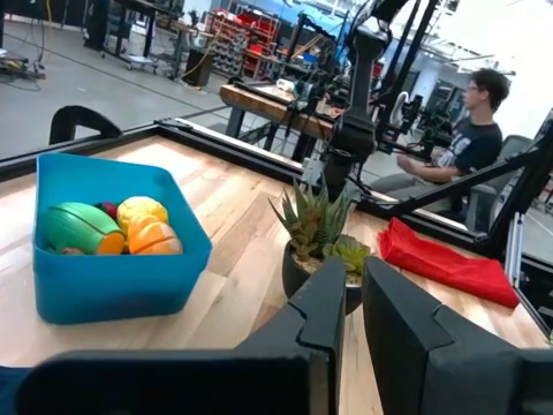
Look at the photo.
In its own frame, the gripper should go toward the blue tupperware at (x=93, y=287) by 17.9 centimetres left and 8.9 centimetres down.
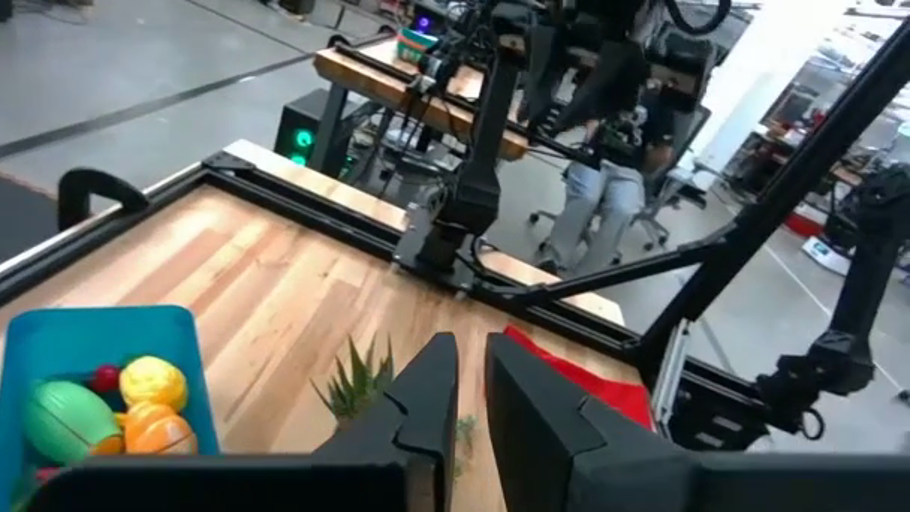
In its own frame, the gripper should go toward the yellow lemon at (x=153, y=382) by 23.4 centimetres left and 15.7 centimetres down.
